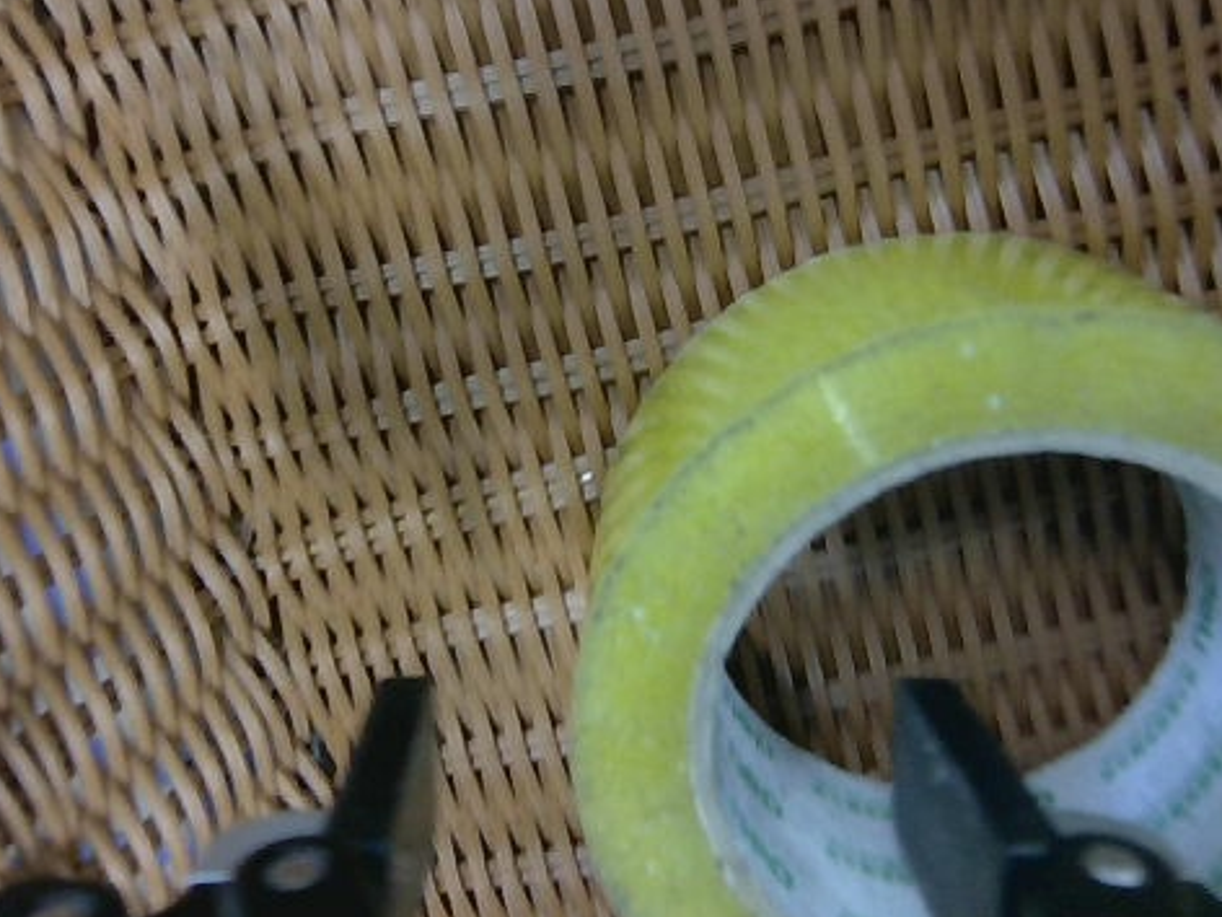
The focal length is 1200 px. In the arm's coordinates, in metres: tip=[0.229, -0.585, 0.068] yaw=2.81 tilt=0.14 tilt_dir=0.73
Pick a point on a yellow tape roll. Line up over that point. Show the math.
Yellow tape roll: at (886, 363)
Spot straight below the gripper: (661, 739)
Gap right in the image ≈ 0.026 m
Gap up in the image ≈ 0.052 m
Image right, in the arm's axes = (cos(yaw), sin(yaw)) = (cos(2.81), sin(2.81)) = (-0.946, 0.326)
Image up, in the arm's axes = (-sin(yaw), cos(yaw)) = (-0.326, -0.946)
Move = gap right * image right + gap up * image up = 0.026 * (-0.946, 0.326) + 0.052 * (-0.326, -0.946) = (-0.042, -0.041) m
Target = tip + move = (0.229, -0.585) + (-0.042, -0.041) = (0.187, -0.626) m
Distance to move = sqrt((-0.042)^2 + (-0.041)^2) = 0.059 m
Lined up already (within 0.02 m)? 0.059 >= 0.02, so no
